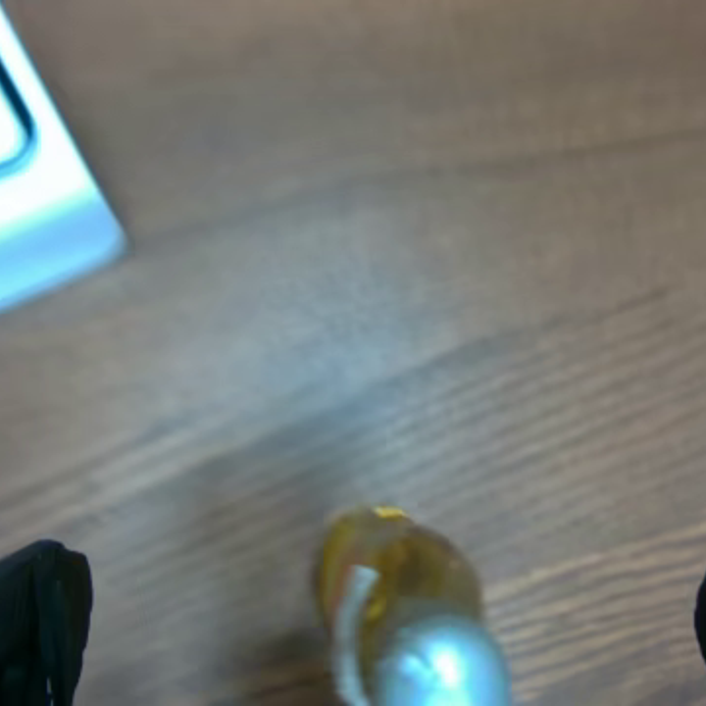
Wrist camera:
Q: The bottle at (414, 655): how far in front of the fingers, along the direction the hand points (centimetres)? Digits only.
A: 2.7
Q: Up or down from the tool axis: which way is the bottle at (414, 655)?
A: down
